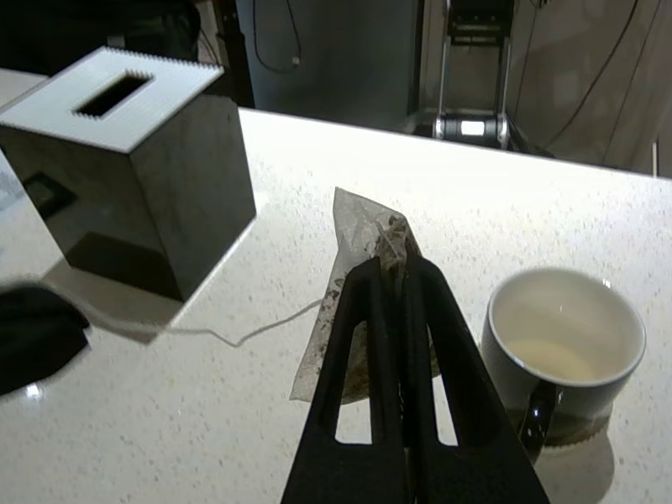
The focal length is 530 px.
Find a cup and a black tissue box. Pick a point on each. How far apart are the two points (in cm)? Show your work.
Cup: pixel (564, 343), depth ≈ 33.5 cm
Black tissue box: pixel (128, 166), depth ≈ 36.4 cm
Difference in the image plane ≈ 31.1 cm
Depth difference = 36.4 − 33.5 = 2.9 cm
Distance = √(difference in the image plane² + depth difference²) = √(31.1² + 2.9²) = 31.2 cm
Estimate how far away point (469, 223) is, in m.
0.515
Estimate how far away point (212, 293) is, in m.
0.478
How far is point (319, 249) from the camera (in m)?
0.504
